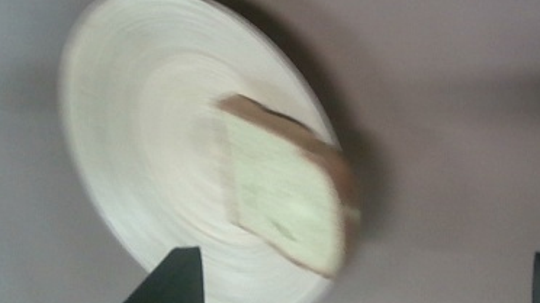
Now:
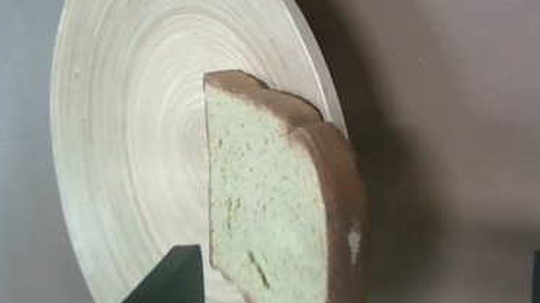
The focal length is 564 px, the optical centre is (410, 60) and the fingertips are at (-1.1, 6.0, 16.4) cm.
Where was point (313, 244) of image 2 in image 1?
[329, 218]
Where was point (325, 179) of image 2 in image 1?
[336, 183]
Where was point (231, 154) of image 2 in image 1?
[248, 158]
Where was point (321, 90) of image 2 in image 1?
[317, 118]
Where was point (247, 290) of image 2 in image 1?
[273, 241]
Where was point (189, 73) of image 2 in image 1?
[192, 93]
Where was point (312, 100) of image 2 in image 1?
[309, 124]
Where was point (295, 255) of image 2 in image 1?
[316, 223]
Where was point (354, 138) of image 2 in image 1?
[345, 151]
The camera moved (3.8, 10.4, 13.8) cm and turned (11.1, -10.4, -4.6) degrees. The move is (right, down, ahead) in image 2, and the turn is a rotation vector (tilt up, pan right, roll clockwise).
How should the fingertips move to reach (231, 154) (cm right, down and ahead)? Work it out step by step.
Match in image 1: (248, 158)
Lens distortion: small
With the camera's turn undone = (248, 158) rotated by (-11.1, 10.4, 4.6) degrees = (337, 260)
Disparity in x = 337 - 231 = 106 px
Pixels from centre = 337 - 410 = -73 px
Depth = (focal length · move right - pixels from centre · move ahead) / disparity = (564 · 3.8 - (-73) · 13.8) / 106 = (2143.2 - (-1007.4)) / 106 = 3150.6 / 106 = 29.7 cm
Right of the camera = (x - centre x) · depth / focal length = (231 - 410) · 29.7 / 564 = -9.4 cm
Down from the camera = (y - centre y) · depth / focal length = (154 - 60) · 29.7 / 564 = 4.9 cm
Offset = (right, down, depth) - fingertips = (-9.4, 4.9, 29.7) - (-1.1, 6.0, 16.4) = (-8.3, -1.1, 13.3) cm
Would closing now pinch that exact spot? no
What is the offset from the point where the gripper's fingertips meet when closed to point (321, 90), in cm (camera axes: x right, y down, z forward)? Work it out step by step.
Match in image 1: (317, 118)
Lens distortion: small
With the camera's turn undone = (317, 118) rotated by (-11.1, 10.4, 4.6) degrees = (410, 227)
Disparity in y = 227 - 90 = 137 px
Pixels from centre = 227 - 60 = 167 px
Depth = (focal length · move down - pixels from centre · move ahead) / disparity = (564 · 10.4 - 167 · 13.8) / 137 = (5865.6 - 2304.6) / 137 = 3561 / 137 = 26.0 cm
Right of the camera = (x - centre x) · depth / focal length = (321 - 410) · 26.0 / 564 = -4.1 cm
Down from the camera = (y - centre y) · depth / focal length = (90 - 60) · 26.0 / 564 = 1.4 cm
Offset = (right, down, depth) - fingertips = (-4.1, 1.4, 26.0) - (-1.1, 6.0, 16.4) = (-3.0, -4.6, 9.6) cm
Would closing now pinch that exact spot? no
